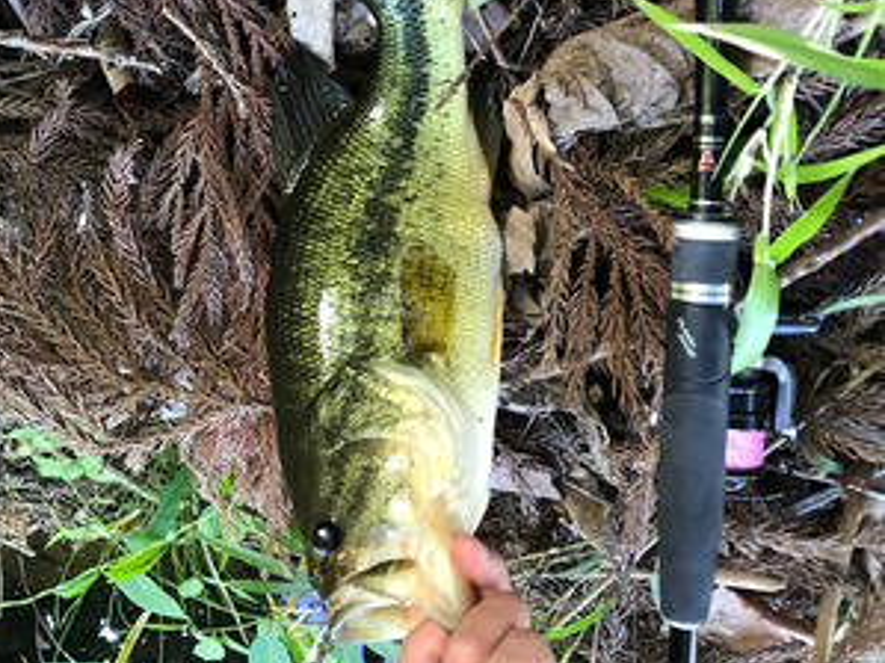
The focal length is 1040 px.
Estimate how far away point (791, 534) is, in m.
0.645
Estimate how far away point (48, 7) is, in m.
0.675
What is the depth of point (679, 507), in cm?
51.9
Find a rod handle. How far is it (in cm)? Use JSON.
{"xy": [694, 415], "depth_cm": 50.4}
